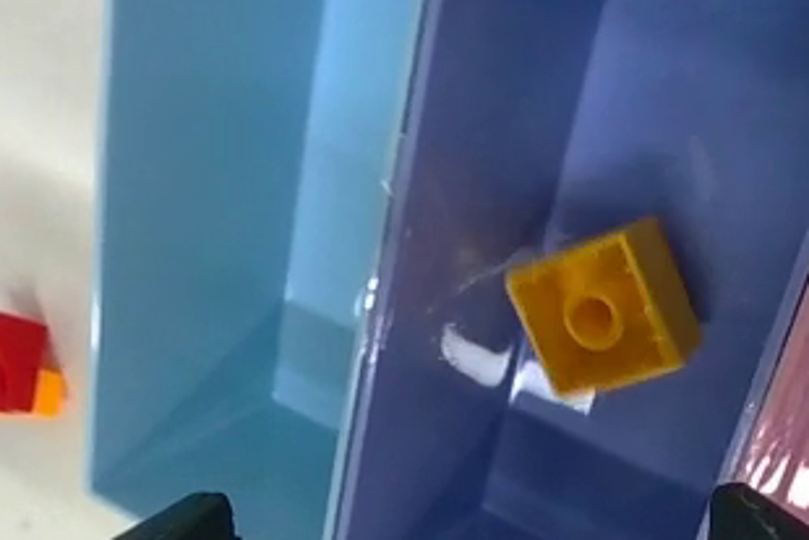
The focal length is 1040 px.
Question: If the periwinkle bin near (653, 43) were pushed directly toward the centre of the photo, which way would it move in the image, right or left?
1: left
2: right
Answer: 1

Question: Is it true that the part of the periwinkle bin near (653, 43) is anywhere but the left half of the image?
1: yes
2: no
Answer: 1

